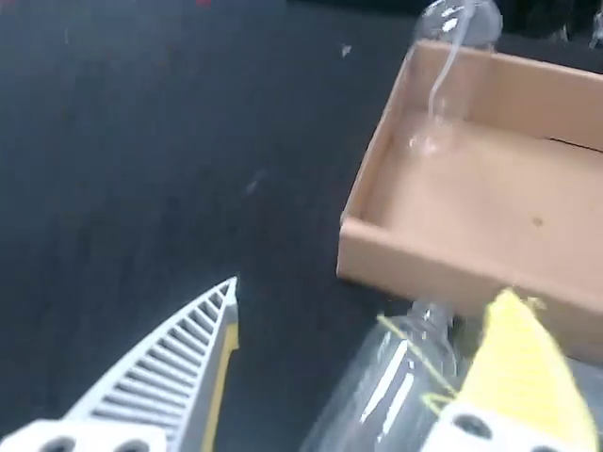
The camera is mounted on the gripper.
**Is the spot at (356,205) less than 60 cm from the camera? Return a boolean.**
true

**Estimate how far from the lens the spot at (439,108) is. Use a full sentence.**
The picture puts the spot at (439,108) at a depth of 29.5 cm.

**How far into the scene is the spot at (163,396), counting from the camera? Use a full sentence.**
The spot at (163,396) has a depth from the camera of 8.5 cm.

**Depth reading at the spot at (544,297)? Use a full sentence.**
Measured from the camera, the spot at (544,297) is 18.6 cm away.

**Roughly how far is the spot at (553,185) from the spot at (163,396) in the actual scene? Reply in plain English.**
Straight-line distance, the spot at (553,185) to the spot at (163,396): 27.7 cm.

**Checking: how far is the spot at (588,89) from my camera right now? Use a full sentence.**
The spot at (588,89) sits 26.3 cm from the camera.

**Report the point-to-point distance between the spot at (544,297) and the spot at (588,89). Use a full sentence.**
The spot at (544,297) and the spot at (588,89) sit about 15.5 cm from each other.

